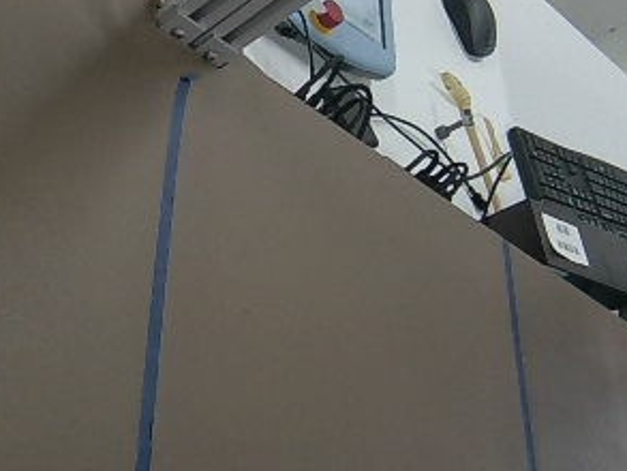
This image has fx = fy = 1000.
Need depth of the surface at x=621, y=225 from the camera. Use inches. 57 inches.
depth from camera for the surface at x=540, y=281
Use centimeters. 100 centimeters.
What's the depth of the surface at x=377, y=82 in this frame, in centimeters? 114 centimeters.
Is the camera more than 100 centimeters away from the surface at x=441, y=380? No.
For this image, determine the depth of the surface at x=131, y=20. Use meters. 0.68 meters.
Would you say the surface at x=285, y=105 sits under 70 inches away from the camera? Yes.
